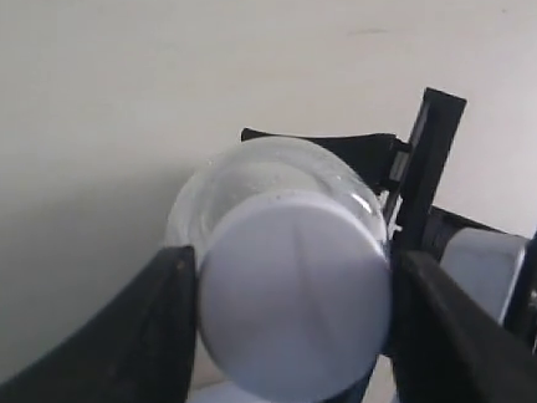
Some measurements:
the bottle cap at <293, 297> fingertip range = 2 centimetres
